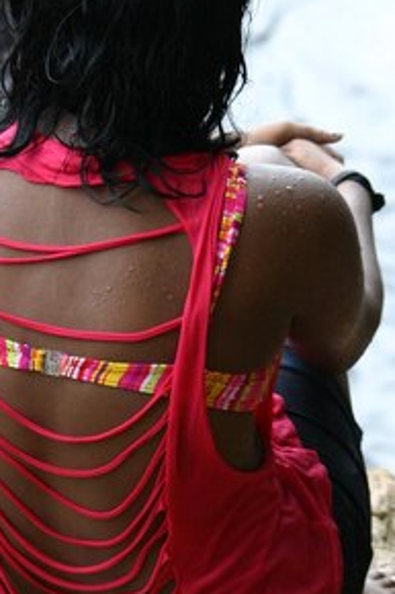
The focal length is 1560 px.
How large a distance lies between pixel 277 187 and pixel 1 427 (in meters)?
0.48

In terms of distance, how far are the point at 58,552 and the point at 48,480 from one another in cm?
11

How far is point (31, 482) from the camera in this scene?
2.08 metres

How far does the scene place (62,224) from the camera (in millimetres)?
1964

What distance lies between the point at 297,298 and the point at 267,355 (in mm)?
86

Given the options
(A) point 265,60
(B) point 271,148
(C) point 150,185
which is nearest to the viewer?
(C) point 150,185

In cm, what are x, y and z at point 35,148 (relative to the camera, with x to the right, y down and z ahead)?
(-21, -19, 198)

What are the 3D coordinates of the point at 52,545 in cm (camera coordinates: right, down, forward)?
(-20, 34, 213)

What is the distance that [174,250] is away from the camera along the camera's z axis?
1.96 m

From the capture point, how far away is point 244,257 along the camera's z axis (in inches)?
78.1

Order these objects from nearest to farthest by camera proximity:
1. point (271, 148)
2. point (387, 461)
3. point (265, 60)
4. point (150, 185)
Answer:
1. point (150, 185)
2. point (271, 148)
3. point (387, 461)
4. point (265, 60)

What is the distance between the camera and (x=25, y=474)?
207 cm

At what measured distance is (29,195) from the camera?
1.98 m

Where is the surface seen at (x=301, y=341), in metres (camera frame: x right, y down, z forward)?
(0.15, 0.06, 2.29)

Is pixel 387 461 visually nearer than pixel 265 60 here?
Yes

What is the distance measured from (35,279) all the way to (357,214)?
709 millimetres

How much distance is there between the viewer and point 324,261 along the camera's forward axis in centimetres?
204

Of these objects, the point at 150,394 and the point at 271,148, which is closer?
the point at 150,394

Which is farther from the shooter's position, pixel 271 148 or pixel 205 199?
pixel 271 148

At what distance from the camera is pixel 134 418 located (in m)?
2.00

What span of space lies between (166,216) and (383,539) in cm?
150

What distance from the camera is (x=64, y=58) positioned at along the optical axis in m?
1.91

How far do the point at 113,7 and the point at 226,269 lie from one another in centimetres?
36
